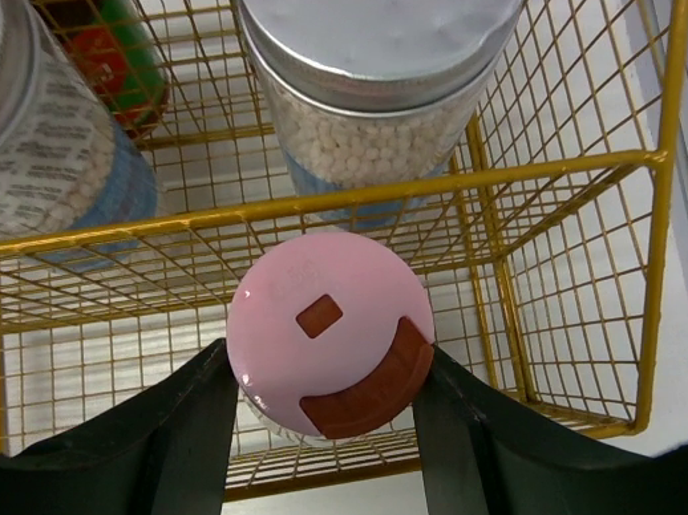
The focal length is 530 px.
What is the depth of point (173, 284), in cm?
25.7
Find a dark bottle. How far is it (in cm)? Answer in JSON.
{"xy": [104, 41], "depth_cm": 17.7}
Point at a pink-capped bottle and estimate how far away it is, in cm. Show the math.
Pixel: (327, 327)
Edges: (227, 335), (433, 335)
Size in pixels = 433 − 227 = 206 px
Physical size ≈ 4.6 cm
Depth = focal length × physical size / size in pixels = 530 × 4.6 / 206 = 11.8 cm
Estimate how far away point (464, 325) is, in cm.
26.7
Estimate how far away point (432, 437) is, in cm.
11.4
